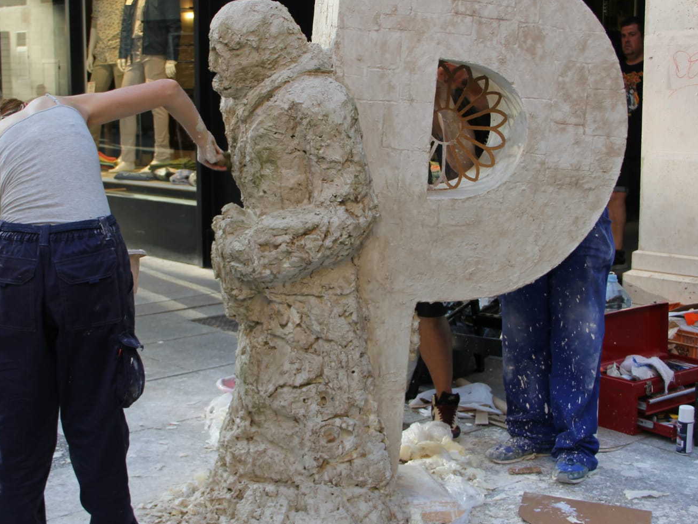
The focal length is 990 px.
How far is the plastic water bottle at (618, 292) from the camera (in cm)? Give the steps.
Opposite edges: (612, 271), (611, 311)
Real size ≈ 24.6 cm
Size in pixels = sqrt((612 - 611)^2 + (311 - 271)^2) = 40 px
Distance from the camera = focal length * real size / size in pixels = 990 * 24.6 / 40 = 608.9 cm
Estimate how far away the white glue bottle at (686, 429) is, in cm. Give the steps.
Opposite edges: (686, 404), (684, 453)
Real size ≈ 22.9 cm
Size in pixels = sqrt((686 - 684)^2 + (453 - 404)^2) = 49 px
Distance from the camera = focal length * real size / size in pixels = 990 * 22.9 / 49 = 462.7 cm
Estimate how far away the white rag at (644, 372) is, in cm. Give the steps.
Opposite edges: (611, 364), (673, 381)
Real size ≈ 33.3 cm
Size in pixels = sqrt((673 - 611)^2 + (381 - 364)^2) = 64 px
Distance from the camera = focal length * real size / size in pixels = 990 * 33.3 / 64 = 515.1 cm
